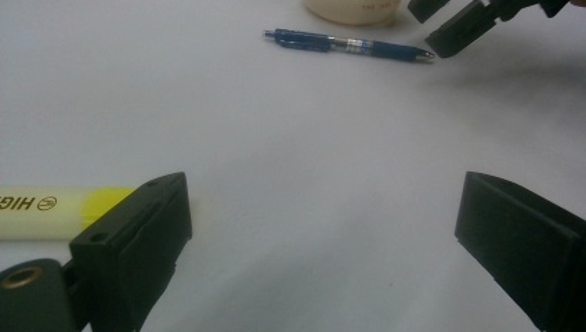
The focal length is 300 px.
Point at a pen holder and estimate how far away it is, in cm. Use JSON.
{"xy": [350, 17], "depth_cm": 28.1}
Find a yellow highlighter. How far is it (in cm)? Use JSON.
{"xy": [46, 212], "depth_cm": 12.8}
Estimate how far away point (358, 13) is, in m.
0.28
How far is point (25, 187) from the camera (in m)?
0.14
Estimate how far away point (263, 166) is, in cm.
16.9
